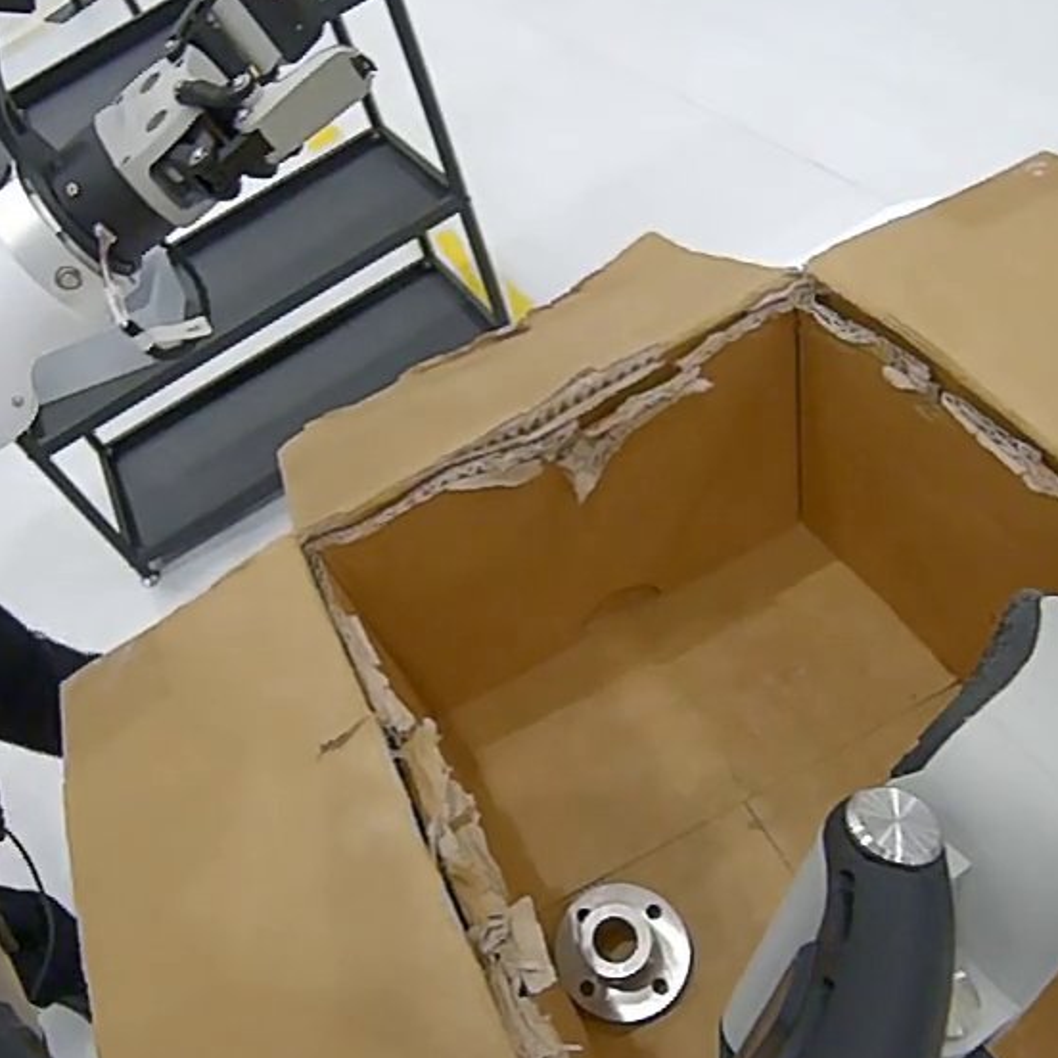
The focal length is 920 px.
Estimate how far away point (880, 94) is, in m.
1.777
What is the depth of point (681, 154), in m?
1.905
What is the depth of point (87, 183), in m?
0.414
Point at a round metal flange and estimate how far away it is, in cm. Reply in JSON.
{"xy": [623, 955], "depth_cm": 38.0}
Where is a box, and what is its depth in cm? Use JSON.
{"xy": [641, 575], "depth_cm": 45.4}
